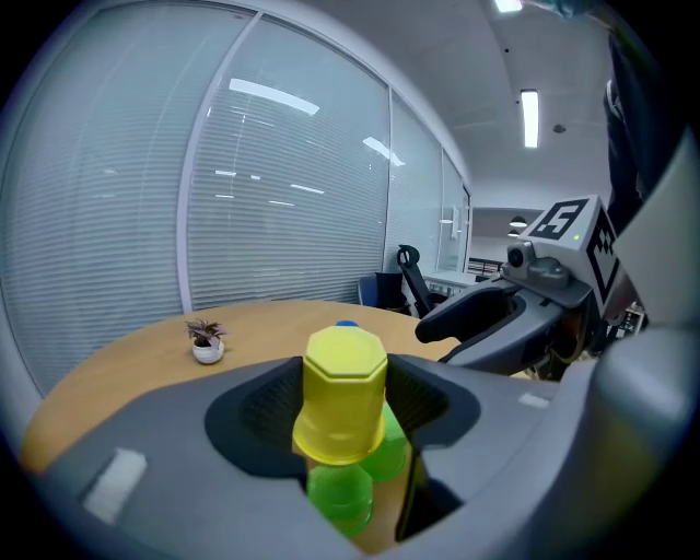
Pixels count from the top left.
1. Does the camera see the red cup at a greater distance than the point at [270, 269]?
This photo doesn't show any red cup.
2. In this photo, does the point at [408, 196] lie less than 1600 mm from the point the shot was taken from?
yep
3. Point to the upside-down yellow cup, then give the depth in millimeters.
[343, 394], 78 mm
